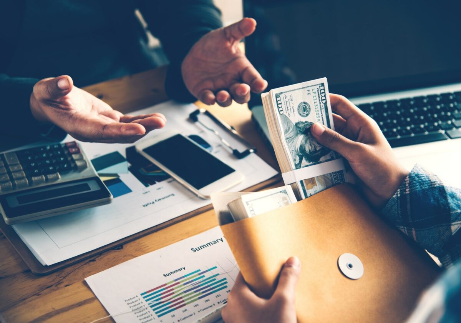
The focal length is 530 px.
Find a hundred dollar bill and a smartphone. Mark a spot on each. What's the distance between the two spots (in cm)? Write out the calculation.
Hundred dollar bill: at (299, 134), depth ≈ 54.1 cm
Smartphone: at (189, 163), depth ≈ 62.4 cm
Difference across the image ≈ 12.2 cm
Depth difference = 62.4 − 54.1 = 8.3 cm
Total distance = √(difference across the image² + depth difference²) = √(12.2² + 8.3²) = 14.8 cm
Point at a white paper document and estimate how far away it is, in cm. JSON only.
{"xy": [134, 192], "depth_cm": 60.4}
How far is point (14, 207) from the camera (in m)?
0.54
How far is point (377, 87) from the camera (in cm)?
73.4
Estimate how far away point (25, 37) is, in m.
0.81
